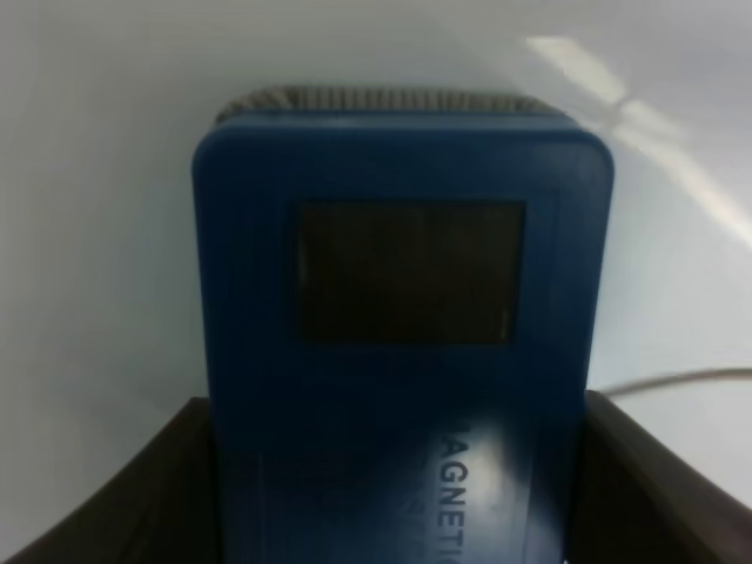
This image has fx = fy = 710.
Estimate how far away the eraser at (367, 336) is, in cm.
10.1
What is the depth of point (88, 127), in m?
0.127
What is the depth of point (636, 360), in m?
0.146
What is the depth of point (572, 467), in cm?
10.9
